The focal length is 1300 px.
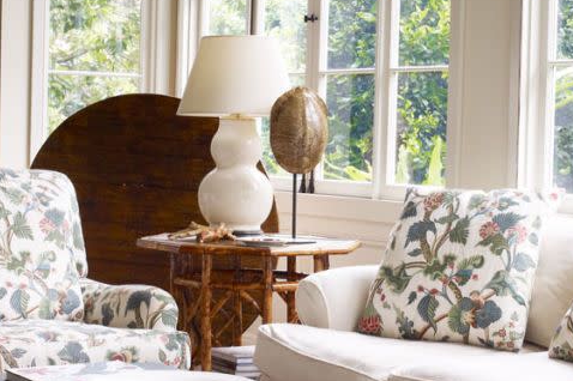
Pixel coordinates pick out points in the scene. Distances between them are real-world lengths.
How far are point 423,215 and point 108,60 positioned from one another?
2.85 meters

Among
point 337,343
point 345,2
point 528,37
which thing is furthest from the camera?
point 345,2

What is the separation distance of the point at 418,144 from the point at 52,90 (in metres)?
2.05

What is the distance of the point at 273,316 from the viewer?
5734mm

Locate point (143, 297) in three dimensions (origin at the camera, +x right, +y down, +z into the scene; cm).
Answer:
(-44, 33, 398)

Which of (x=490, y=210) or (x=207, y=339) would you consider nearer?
(x=490, y=210)

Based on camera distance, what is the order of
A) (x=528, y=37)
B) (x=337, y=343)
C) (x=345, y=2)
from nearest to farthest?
(x=337, y=343) < (x=528, y=37) < (x=345, y=2)

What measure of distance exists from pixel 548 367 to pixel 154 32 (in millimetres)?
3618

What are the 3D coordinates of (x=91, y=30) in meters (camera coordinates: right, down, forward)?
(-0.94, -0.77, 6.29)

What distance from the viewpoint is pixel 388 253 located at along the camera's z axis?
3.89 meters

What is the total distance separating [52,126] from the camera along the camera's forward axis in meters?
6.23

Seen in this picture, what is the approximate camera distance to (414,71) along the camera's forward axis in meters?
4.99

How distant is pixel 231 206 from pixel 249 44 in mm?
572

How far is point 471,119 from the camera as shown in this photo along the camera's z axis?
4.61m

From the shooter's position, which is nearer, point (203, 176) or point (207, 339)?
point (207, 339)

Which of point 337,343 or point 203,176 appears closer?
point 337,343

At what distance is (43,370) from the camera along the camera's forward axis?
3.02 meters

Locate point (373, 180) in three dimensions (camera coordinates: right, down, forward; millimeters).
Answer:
(349, -41, 5205)

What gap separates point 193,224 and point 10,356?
1170 mm

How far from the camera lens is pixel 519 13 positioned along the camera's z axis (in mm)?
4420

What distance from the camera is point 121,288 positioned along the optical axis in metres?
4.11

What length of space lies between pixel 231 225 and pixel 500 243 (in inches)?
48.6

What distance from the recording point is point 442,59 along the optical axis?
4871 millimetres
